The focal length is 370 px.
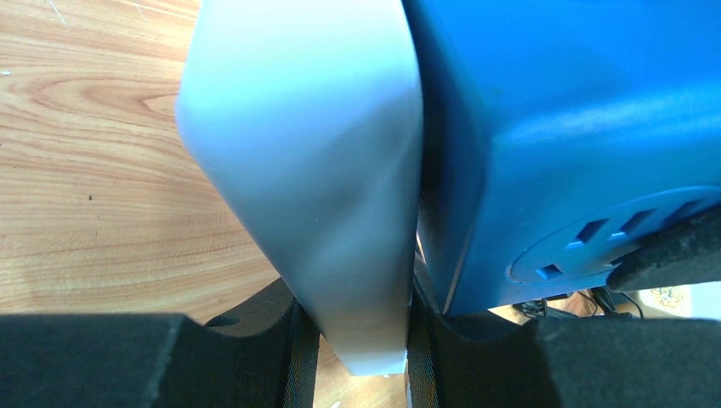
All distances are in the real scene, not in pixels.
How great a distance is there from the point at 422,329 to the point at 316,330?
33mm

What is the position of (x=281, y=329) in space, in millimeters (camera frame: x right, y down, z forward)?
(-17, 24, 72)

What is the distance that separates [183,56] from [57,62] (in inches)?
2.17

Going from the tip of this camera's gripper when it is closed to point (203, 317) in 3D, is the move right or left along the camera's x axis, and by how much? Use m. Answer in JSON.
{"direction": "left", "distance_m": 0.068}

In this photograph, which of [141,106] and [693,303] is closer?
[141,106]

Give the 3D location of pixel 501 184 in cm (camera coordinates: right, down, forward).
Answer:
(1.6, -0.3, 4.3)

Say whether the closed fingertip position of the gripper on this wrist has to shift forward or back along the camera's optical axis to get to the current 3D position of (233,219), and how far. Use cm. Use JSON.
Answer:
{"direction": "forward", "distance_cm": 2.8}

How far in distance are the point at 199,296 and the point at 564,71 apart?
15.7 centimetres

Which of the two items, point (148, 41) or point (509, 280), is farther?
point (148, 41)

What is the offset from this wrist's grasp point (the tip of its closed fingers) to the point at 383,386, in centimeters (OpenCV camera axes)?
(0.9, 7.9, 5.1)

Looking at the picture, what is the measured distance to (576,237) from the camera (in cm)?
5.5

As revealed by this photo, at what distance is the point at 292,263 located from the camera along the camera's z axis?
64 millimetres

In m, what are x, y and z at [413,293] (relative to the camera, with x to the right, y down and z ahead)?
(0.014, 0.026, 0.109)

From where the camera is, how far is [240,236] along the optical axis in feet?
0.58

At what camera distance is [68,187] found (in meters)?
0.14

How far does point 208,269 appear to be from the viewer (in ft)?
0.53

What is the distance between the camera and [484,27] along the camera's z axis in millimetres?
44

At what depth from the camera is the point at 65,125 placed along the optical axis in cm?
14.5

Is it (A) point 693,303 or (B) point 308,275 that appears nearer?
(B) point 308,275

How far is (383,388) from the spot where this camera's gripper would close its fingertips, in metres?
0.10

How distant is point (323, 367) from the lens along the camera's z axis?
0.595 feet

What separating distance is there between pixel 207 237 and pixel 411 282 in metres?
0.12

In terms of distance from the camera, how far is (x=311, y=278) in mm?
71

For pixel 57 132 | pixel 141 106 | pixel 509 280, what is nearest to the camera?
pixel 509 280

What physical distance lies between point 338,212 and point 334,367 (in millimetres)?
156

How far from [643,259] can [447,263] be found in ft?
0.10

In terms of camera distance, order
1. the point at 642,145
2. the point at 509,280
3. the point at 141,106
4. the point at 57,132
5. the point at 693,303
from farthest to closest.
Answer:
the point at 693,303 > the point at 141,106 > the point at 57,132 > the point at 509,280 > the point at 642,145
